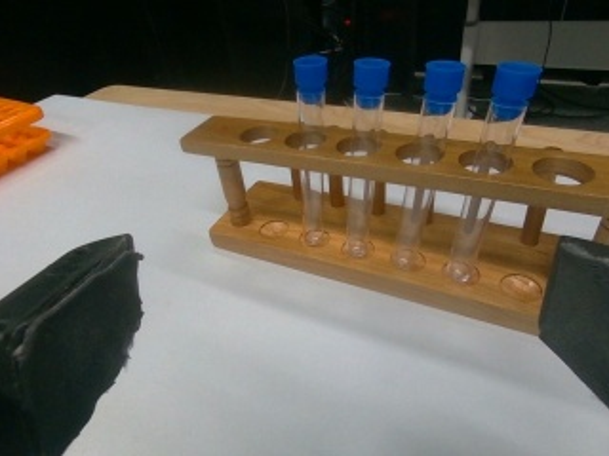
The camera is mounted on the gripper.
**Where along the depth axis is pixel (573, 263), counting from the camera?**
7.8 centimeters

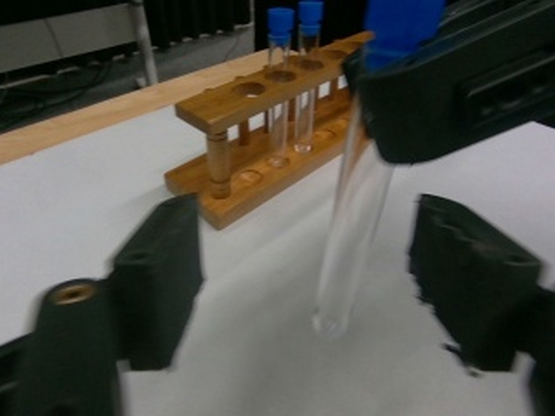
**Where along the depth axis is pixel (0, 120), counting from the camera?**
158.3 centimeters

